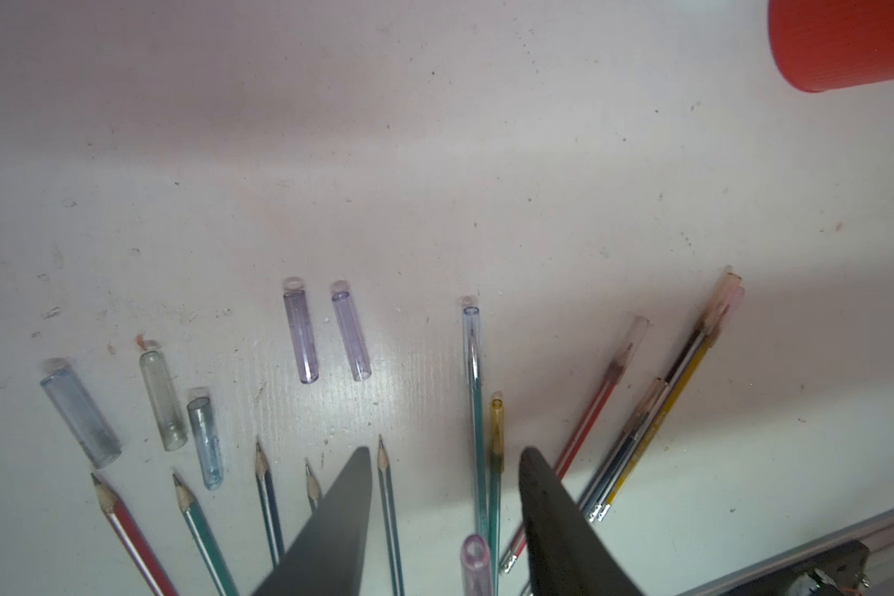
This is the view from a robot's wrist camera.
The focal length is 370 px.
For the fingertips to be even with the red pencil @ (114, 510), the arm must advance 5 centimeters.
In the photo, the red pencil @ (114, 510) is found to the left of the gripper.
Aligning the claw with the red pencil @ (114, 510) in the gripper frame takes 17 centimeters to the left and 10 centimeters down.
